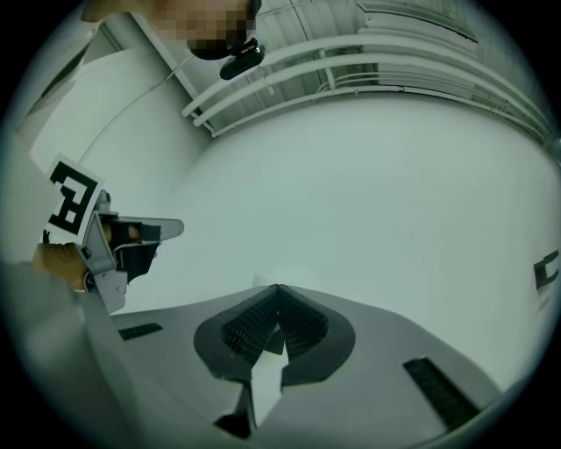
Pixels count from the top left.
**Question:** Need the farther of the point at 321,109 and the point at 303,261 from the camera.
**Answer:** the point at 321,109

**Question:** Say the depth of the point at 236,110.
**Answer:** approx. 122.0 centimeters

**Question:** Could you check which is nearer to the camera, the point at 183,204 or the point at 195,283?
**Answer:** the point at 195,283

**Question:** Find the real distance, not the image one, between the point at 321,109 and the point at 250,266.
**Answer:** approx. 115.9 centimeters

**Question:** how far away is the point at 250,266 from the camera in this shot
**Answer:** approx. 36.4 centimeters

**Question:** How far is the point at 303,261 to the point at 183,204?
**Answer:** approx. 84.7 centimeters

